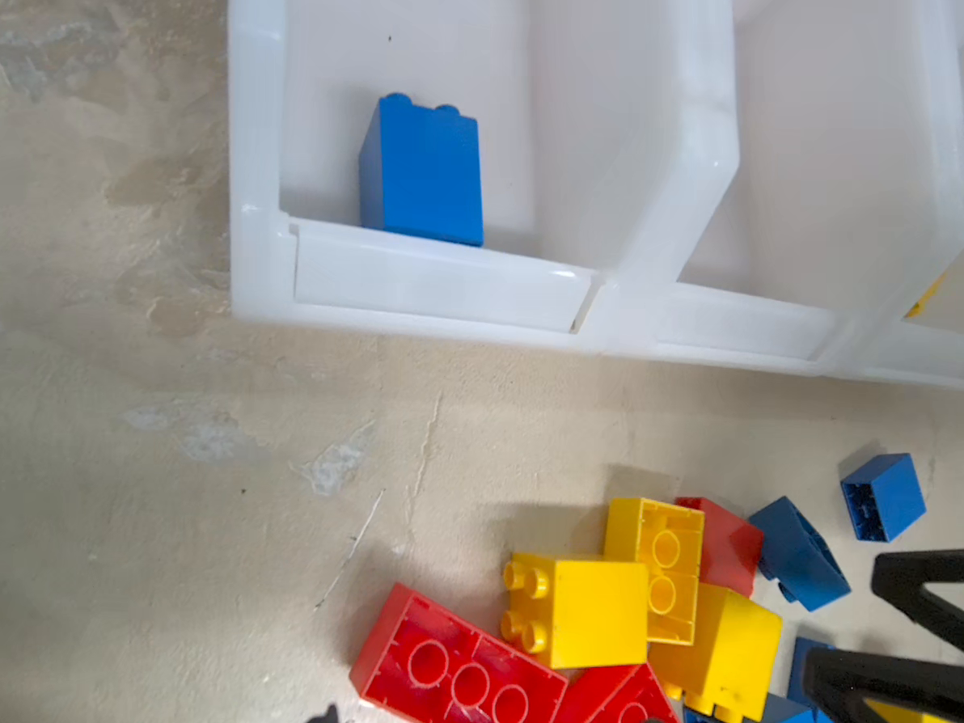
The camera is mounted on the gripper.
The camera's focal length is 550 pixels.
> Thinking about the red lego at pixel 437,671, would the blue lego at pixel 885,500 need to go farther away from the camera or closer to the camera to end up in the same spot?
closer
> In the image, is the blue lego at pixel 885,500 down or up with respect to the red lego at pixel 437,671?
up
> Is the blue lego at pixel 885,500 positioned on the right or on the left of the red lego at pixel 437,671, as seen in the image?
right
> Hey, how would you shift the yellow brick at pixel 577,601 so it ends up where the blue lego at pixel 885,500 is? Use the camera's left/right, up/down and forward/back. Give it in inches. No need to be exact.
right: 7, up: 1 and forward: 4
